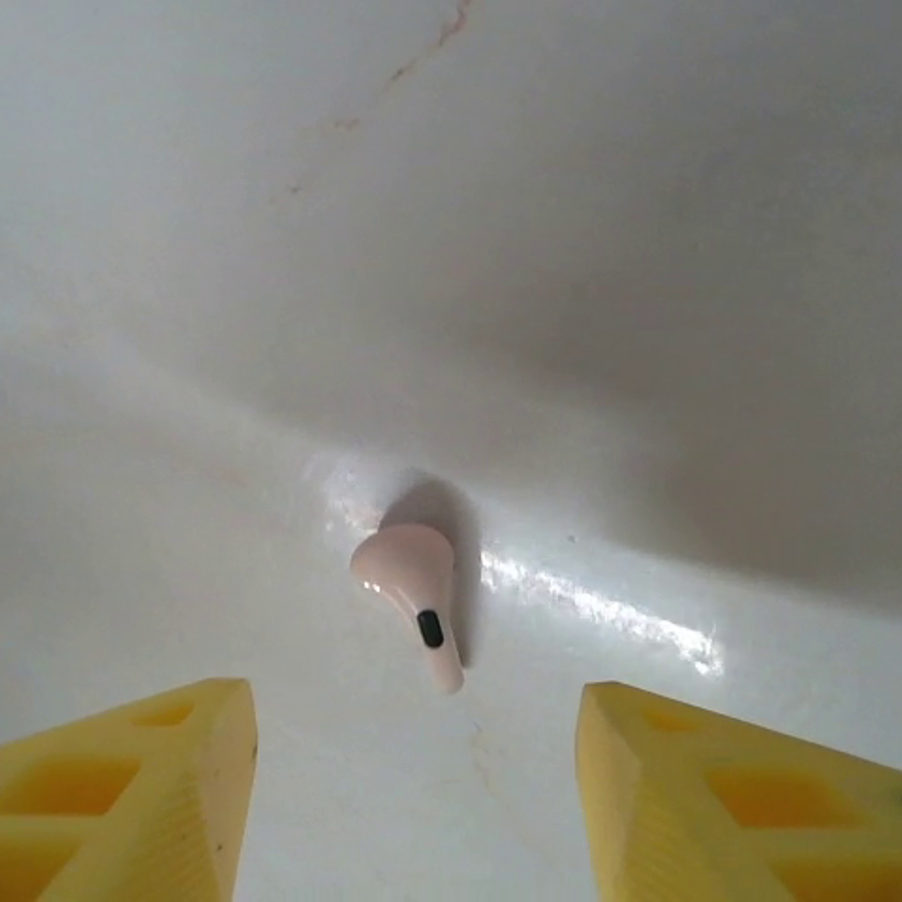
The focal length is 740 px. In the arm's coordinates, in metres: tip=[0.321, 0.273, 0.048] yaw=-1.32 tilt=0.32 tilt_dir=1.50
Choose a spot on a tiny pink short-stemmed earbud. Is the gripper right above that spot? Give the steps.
Tiny pink short-stemmed earbud: pixel (414, 592)
Where the gripper would land: (471, 592)
Offset right in the picture: about -0.008 m
Offset up in the picture: about 0.002 m
Picture right, in the arm's axes = (cos(yaw), sin(yaw)) = (cos(-1.32), sin(-1.32)) = (0.248, -0.969)
Picture up, in the arm's axes = (-sin(yaw), cos(yaw)) = (0.969, 0.248)
Move = offset right * picture right + offset up * picture up = -0.008 * (0.248, -0.969) + 0.002 * (0.969, 0.248) = (0.000, 0.008) m
Target = tip + move = (0.321, 0.273) + (0.000, 0.008) = (0.321, 0.281) m
Distance to move = sqrt(0.000^2 + 0.008^2) = 0.008 m
Lined up (within 0.02 m)? 0.008 < 0.02, so yes
